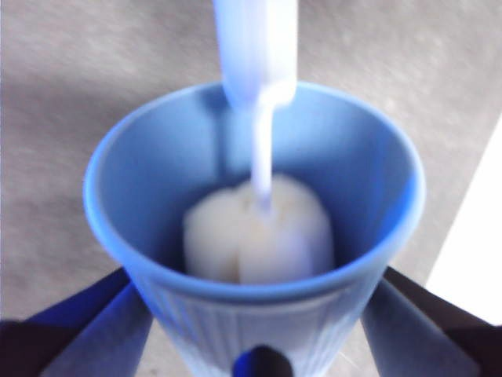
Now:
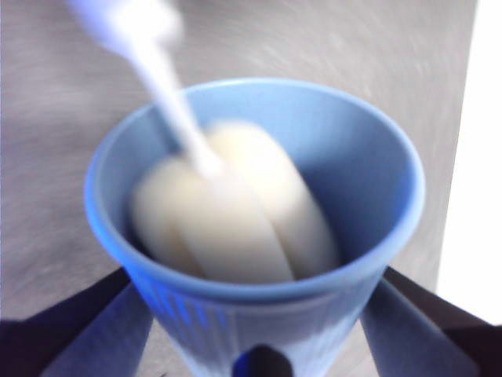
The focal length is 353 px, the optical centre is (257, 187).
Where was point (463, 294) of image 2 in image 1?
hidden
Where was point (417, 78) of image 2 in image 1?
[440, 156]
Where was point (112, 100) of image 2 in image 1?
hidden
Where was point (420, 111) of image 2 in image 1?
[433, 186]
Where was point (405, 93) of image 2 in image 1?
[427, 166]
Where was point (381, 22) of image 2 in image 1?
[430, 101]
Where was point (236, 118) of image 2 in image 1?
hidden
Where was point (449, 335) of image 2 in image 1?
on the gripper
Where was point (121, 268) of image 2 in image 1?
on the gripper
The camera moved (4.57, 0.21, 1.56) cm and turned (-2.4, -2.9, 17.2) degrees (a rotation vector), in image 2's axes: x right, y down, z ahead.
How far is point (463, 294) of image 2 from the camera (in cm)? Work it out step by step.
In image 1: hidden, so can't triangulate
Estimated depth ≈ 76.5 cm
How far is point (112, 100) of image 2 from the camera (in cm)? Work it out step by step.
In image 1: hidden, so can't triangulate
Estimated depth ≈ 18.5 cm
